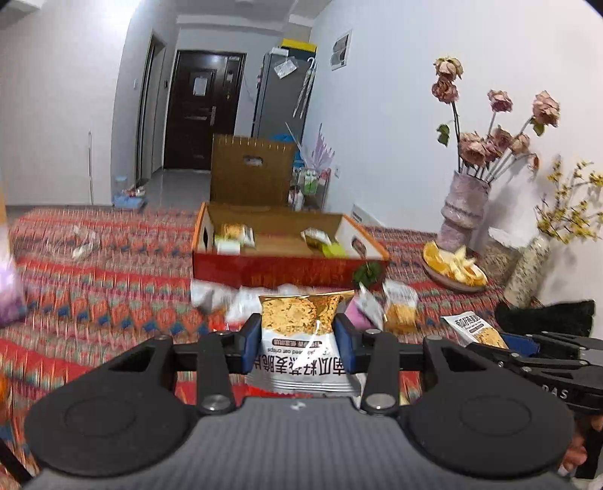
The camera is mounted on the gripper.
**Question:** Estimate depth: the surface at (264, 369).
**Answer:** Looks like 0.121 m.

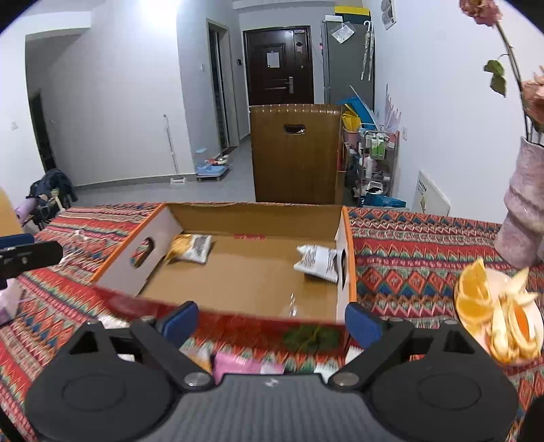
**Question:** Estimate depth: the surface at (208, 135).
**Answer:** Looks like 2.859 m.

